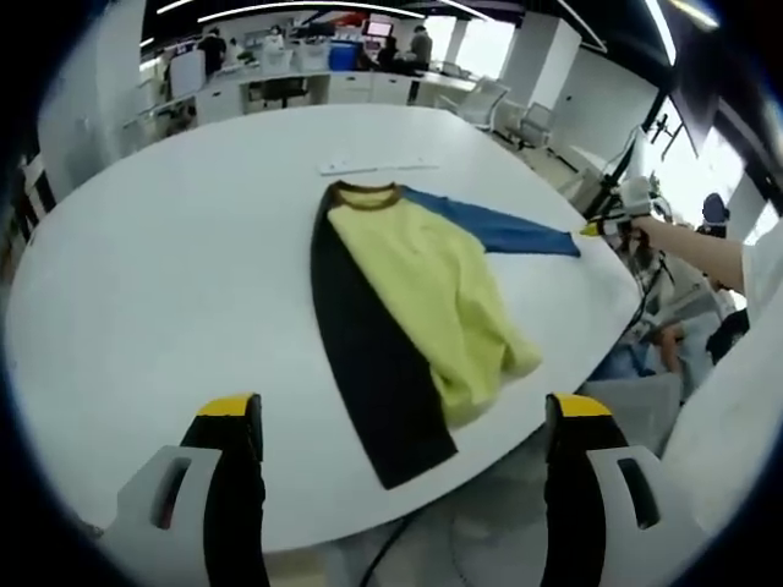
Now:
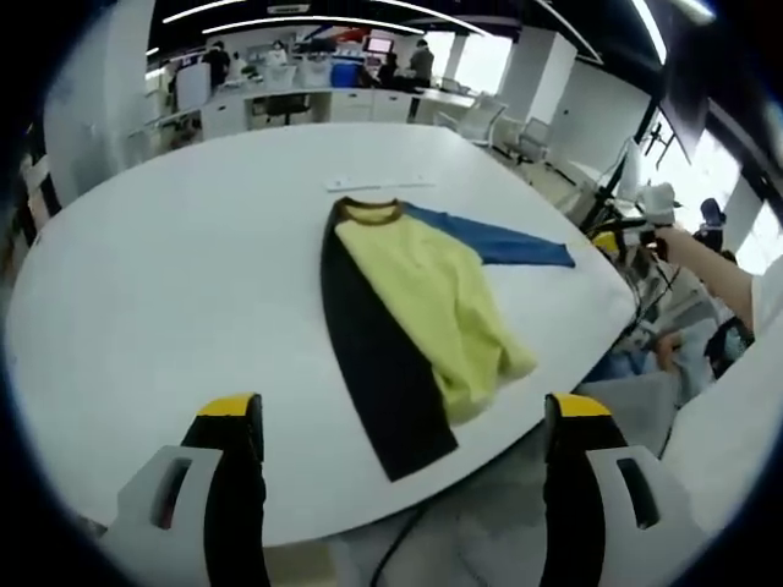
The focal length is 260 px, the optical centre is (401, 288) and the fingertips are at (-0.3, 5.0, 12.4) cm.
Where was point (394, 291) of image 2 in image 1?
[390, 281]
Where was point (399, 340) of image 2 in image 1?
[395, 335]
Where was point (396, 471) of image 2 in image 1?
[390, 477]
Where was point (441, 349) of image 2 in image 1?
[439, 345]
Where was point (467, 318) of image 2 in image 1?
[469, 312]
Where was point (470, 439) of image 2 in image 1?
[469, 444]
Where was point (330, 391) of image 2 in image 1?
[323, 390]
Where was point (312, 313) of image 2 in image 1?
[304, 305]
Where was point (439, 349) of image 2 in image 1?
[438, 345]
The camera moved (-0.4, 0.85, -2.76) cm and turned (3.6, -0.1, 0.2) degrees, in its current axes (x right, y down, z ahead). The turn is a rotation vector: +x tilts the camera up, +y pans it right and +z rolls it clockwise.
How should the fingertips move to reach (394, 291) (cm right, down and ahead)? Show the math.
Same point in image 1: (390, 281)
Lens distortion: small
Corrected for the turn = (390, 281) rotated by (-3.6, 0.1, -0.2) degrees = (390, 297)
Parallax in y = 297 - 291 = 6 px, too small to triangulate
Depth ≈ 35.4 cm
Right of the camera = (x - centre x) · depth / focal length = (394 - 401) · 35.4 / 260 = -1.0 cm
Down from the camera = (y - centre y) · depth / focal length = (291 - 288) · 35.4 / 260 = 0.4 cm
Offset = (right, down, depth) - fingertips = (-1.0, 0.4, 35.4) - (-0.3, 5.0, 12.4) = (-0.7, -4.6, 23.0) cm
Would the fingertips close on that exact spot? no
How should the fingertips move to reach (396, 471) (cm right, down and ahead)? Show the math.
Same point in image 1: (390, 477)
Lens distortion: too large to triangulate
Depth ≈ 22.4 cm
Right of the camera ≈ -0.6 cm
Down from the camera ≈ 19.3 cm
Offset = (right, down, depth) - fingertips = (-0.6, 19.3, 22.4) - (-0.3, 5.0, 12.4) = (-0.3, 14.3, 10.0) cm
Would the fingertips close on that exact spot? no
